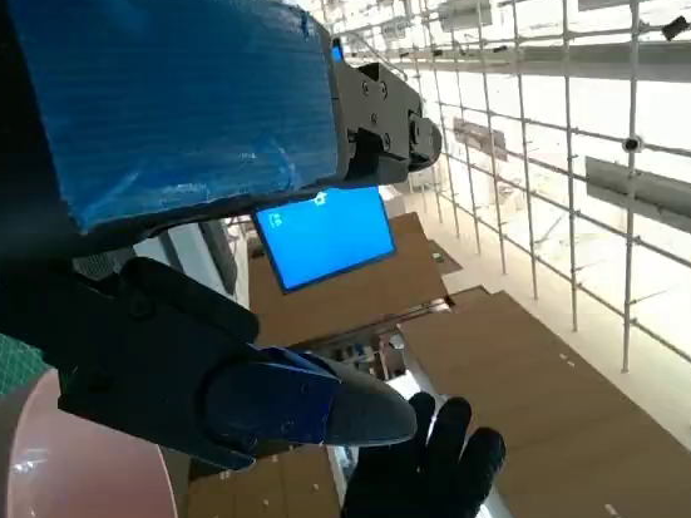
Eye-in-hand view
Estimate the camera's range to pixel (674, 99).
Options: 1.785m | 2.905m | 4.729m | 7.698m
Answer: 2.905m
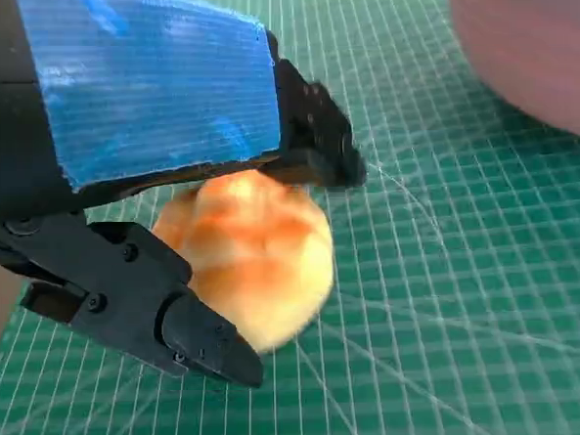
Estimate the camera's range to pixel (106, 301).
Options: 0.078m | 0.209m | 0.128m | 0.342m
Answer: 0.078m
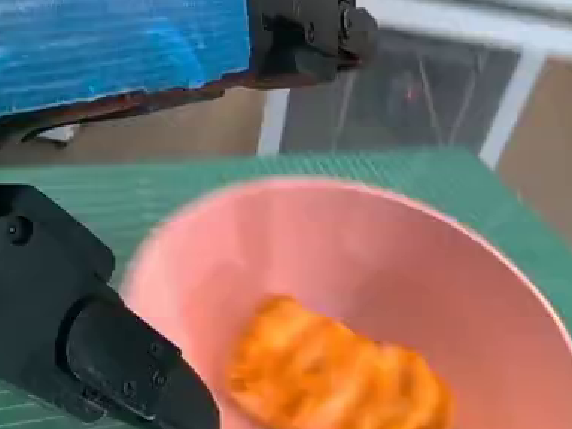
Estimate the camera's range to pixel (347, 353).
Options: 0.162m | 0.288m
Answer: 0.288m
